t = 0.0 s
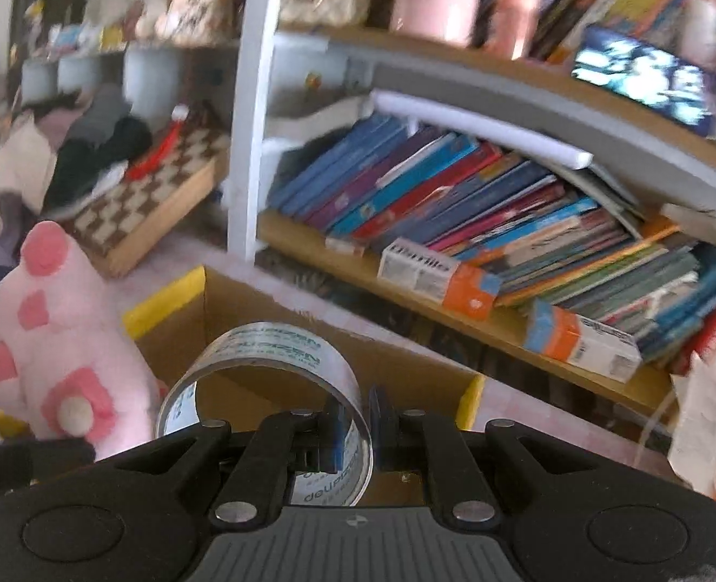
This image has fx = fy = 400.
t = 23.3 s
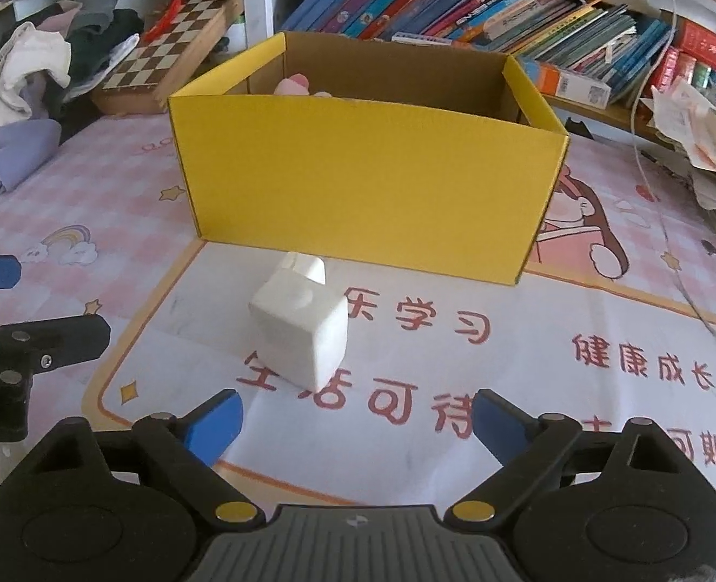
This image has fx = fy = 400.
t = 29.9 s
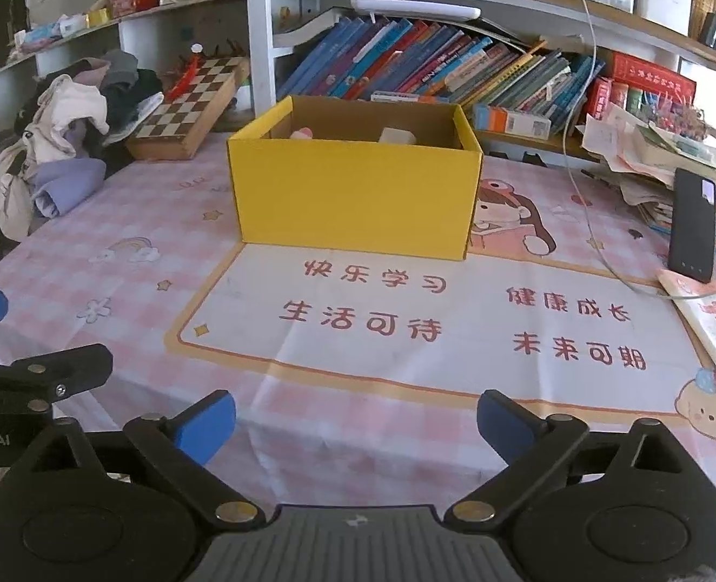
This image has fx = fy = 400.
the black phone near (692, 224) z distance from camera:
404mm
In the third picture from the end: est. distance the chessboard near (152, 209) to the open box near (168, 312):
258mm
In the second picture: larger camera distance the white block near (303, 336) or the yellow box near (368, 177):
the yellow box
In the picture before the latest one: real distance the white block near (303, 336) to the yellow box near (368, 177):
104mm
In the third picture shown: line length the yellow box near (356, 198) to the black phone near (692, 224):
457mm
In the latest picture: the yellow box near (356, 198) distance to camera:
374mm
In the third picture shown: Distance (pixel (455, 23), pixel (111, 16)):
825mm
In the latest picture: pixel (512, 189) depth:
561mm
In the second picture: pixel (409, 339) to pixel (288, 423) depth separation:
40mm
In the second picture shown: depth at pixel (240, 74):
286mm
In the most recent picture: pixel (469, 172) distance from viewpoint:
342mm
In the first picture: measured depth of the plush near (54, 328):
115mm
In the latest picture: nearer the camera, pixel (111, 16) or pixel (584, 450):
pixel (584, 450)
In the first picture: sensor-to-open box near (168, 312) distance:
287mm
